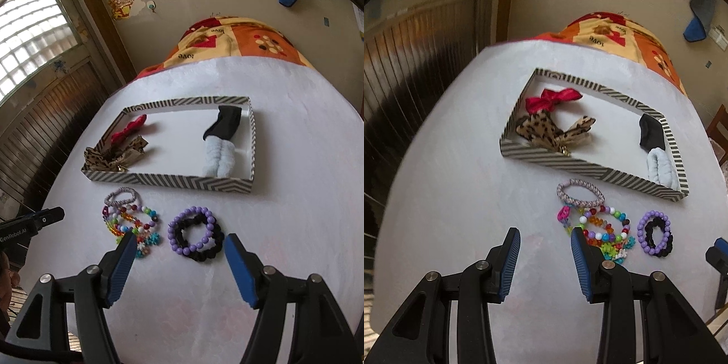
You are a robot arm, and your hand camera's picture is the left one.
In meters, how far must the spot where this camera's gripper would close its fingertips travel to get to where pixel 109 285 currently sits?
0.072

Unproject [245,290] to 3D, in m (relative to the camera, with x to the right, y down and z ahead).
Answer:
(0.032, 0.053, 0.068)

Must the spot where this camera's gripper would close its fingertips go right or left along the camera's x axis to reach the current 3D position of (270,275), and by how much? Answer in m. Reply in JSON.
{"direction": "right", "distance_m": 0.044}

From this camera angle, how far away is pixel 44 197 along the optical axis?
0.444 meters

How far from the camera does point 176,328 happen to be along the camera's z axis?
15.6cm

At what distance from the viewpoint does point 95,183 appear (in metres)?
0.336

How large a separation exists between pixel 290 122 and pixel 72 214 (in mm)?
505

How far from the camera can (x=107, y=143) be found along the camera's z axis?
1.262 feet

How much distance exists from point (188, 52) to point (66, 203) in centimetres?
58.9

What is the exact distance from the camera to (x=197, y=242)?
0.207 m

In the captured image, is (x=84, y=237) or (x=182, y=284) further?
(x=84, y=237)

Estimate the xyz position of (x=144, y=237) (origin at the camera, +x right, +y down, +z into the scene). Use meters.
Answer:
(-0.054, 0.079, 0.231)

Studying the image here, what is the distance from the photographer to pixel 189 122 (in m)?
0.368

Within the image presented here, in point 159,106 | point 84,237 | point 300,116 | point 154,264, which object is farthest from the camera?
point 159,106

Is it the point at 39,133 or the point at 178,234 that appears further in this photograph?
the point at 39,133

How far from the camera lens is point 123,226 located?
244mm

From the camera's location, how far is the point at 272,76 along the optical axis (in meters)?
0.370

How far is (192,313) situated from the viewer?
0.166 m

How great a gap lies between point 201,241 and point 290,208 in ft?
0.454

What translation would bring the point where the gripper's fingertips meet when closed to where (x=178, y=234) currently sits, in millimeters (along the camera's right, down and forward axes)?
(-4, 26, 95)

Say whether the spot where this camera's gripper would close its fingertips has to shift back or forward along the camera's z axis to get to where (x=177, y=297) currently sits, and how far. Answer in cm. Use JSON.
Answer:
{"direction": "forward", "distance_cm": 5.4}

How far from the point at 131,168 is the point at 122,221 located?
111 millimetres

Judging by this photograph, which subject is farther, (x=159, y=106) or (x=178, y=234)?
(x=159, y=106)

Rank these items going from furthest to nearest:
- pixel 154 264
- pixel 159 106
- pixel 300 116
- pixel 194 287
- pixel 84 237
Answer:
1. pixel 159 106
2. pixel 300 116
3. pixel 84 237
4. pixel 154 264
5. pixel 194 287

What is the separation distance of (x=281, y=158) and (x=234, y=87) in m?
0.254

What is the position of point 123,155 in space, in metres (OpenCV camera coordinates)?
(-0.114, -0.054, 0.324)

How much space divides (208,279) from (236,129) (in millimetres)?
262
